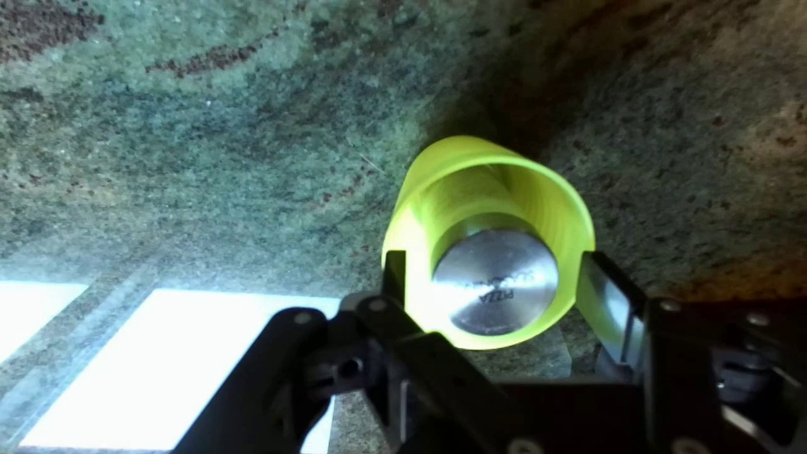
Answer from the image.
**Question:** In this image, is the round silver lid near x=494, y=278 narrower than 20 millimetres?
**Answer:** No.

**Question:** Please tell me the depth of the round silver lid near x=494, y=278 as seen from the camera. In mm, please. Use a full sentence.
**Answer:** Relative to the camera, the round silver lid near x=494, y=278 sits at a depth of 158 millimetres.

